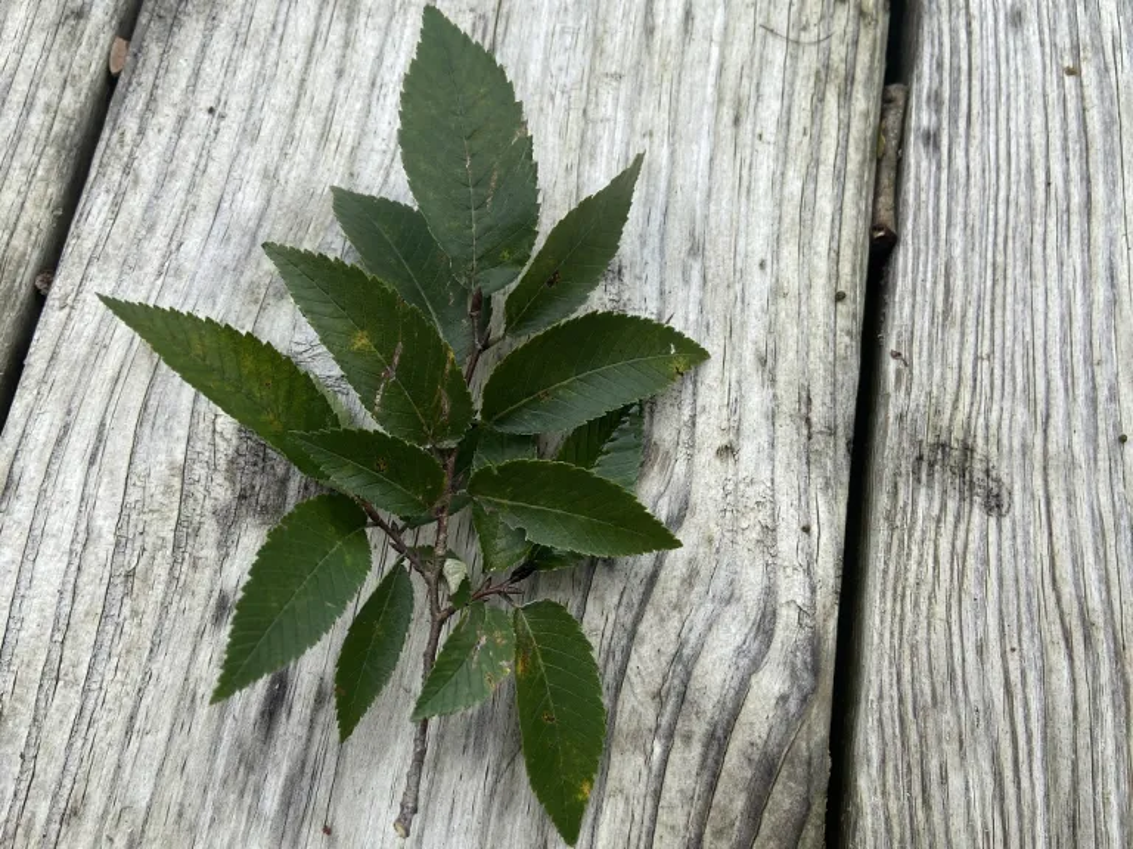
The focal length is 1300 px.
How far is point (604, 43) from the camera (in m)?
0.266
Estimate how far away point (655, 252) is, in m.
0.252
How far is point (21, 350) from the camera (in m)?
0.245
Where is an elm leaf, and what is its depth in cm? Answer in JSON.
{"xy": [469, 156], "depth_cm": 22.5}
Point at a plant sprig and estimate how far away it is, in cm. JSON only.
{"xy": [446, 426], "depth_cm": 21.5}
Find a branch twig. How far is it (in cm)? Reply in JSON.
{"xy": [427, 656], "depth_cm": 21.7}
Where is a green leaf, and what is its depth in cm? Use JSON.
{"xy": [558, 711], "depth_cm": 20.8}
